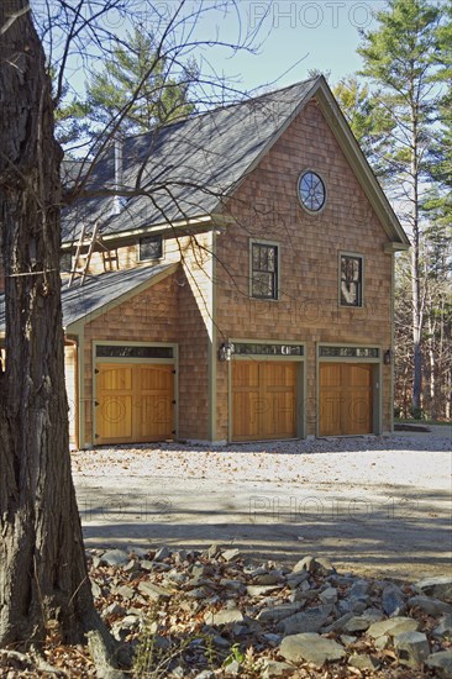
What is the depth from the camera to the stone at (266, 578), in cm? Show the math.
Edges: (254, 583), (282, 575)
True span parallel to the image plane ≈ 22.5 cm
Span in pixels = √((282 - 254)² + (583 - 575)²) = 29 px
Focal length ≈ 790 px
Depth = focal length × true span / span in pixels = 790 × 22.5 / 29 = 612.9 cm
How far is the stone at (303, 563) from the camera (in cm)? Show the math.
Edges: (294, 566), (315, 566)
True span parallel to the image plane ≈ 17.1 cm
Span in pixels = 315 - 294 = 21 px
Depth = focal length × true span / span in pixels = 790 × 17.1 / 21 = 643.3 cm
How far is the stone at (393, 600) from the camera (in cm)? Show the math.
Edges: (392, 584), (392, 617)
True span parallel to the image plane ≈ 23.2 cm
Span in pixels = 617 - 584 = 33 px
Depth = focal length × true span / span in pixels = 790 × 23.2 / 33 = 555.4 cm
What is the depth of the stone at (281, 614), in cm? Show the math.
Edges: (257, 616), (300, 609)
True span parallel to the image plane ≈ 30.2 cm
Span in pixels = √((300 - 257)² + (616 - 609)²) = 44 px
Depth = focal length × true span / span in pixels = 790 × 30.2 / 44 = 542.2 cm
